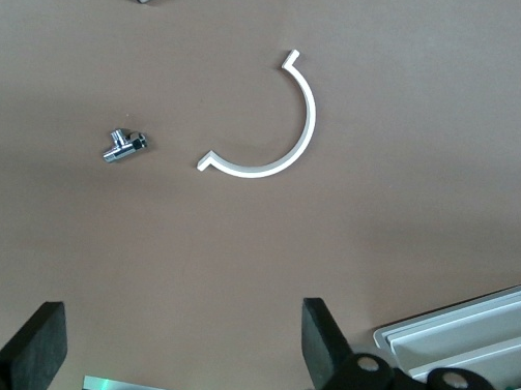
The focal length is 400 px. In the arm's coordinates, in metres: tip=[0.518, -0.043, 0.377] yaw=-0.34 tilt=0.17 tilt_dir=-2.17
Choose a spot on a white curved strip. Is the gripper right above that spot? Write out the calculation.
White curved strip: pixel (211, 158)
Where the gripper would land: (215, 132)
Error right in the picture ≈ -0.004 m
Error up in the picture ≈ -0.032 m
Picture right, in the arm's axes = (cos(yaw), sin(yaw)) = (cos(-0.34), sin(-0.34)) = (0.943, -0.333)
Picture up, in the arm's axes = (-sin(yaw), cos(yaw)) = (0.333, 0.943)
Move = error right * picture right + error up * picture up = -0.004 * (0.943, -0.333) + (-0.032) * (0.333, 0.943) = (-0.014, -0.029) m
Target = tip + move = (0.518, -0.043) + (-0.014, -0.029) = (0.504, -0.072) m
Distance to move = sqrt((-0.014)^2 + (-0.029)^2) = 0.032 m
Lined up (within 0.02 m)? 0.032 >= 0.02, so no
